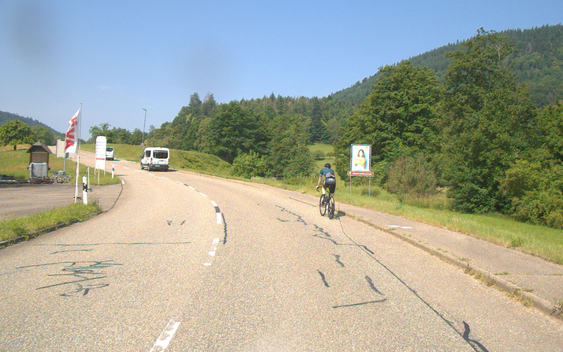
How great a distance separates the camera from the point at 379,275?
24.5 ft

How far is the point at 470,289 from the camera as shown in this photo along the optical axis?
6.52m

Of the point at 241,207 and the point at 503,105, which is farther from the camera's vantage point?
the point at 503,105

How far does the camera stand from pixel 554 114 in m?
42.9

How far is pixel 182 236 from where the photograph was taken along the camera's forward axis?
11.7 metres

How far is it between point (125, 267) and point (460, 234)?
731 cm

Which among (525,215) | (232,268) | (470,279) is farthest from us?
(525,215)

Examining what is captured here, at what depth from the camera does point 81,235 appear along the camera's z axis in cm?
1197

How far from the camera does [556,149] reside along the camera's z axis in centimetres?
3783

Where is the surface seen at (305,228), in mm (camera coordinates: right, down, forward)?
(637, 1307, 13135)

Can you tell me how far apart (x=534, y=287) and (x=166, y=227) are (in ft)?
31.0

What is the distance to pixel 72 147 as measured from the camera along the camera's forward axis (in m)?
39.4

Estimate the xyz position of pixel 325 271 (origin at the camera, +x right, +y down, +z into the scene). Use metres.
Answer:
(0.68, 1.39, 7.75)

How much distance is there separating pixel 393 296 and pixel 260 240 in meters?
5.11

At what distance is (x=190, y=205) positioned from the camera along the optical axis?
20904mm

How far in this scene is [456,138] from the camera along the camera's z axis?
169 ft

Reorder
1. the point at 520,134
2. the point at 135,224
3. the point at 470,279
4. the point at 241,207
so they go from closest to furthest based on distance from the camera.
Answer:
the point at 470,279 → the point at 135,224 → the point at 241,207 → the point at 520,134

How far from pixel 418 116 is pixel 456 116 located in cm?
2399

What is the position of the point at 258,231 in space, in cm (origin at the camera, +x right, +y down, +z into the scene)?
(-59, 131, 1264)

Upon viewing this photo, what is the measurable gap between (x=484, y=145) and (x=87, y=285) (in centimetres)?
4405

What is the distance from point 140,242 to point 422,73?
69679mm

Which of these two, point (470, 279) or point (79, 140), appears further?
point (79, 140)

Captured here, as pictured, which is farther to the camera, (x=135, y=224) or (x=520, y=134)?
(x=520, y=134)
